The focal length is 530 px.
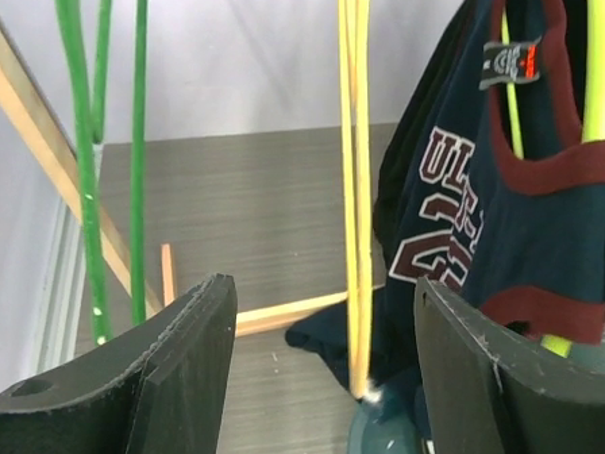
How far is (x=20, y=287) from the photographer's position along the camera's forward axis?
696 mm

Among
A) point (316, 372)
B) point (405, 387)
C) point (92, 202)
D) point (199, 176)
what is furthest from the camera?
point (199, 176)

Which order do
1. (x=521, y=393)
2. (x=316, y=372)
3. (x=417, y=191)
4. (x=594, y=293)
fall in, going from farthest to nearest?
(x=316, y=372) > (x=417, y=191) > (x=594, y=293) > (x=521, y=393)

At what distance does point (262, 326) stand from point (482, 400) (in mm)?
592

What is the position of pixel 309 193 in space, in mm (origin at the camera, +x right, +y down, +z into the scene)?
(12, -49, 786)

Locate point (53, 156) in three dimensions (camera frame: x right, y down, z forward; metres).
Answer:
(-0.157, -0.045, 0.343)

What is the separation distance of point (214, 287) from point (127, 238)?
665 millimetres

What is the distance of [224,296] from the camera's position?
5.16 inches

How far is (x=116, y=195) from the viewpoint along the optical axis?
2.611 ft

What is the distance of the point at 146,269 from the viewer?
2.379ft

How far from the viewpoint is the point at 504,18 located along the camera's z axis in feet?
1.219

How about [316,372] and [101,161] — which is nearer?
[316,372]

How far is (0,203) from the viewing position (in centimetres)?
66.6

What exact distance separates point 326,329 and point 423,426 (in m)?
0.161

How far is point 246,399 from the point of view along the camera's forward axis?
62.8 cm

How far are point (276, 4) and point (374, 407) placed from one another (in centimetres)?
49.5

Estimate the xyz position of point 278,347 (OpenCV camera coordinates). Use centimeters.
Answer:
(-2.9, 14.9, 66.0)

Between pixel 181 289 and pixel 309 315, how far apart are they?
178 millimetres

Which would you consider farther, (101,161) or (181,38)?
(101,161)

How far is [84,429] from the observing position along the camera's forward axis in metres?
0.060

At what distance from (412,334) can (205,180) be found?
391mm

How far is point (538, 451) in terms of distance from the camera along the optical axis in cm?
6.1

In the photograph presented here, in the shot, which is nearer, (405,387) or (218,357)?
(218,357)
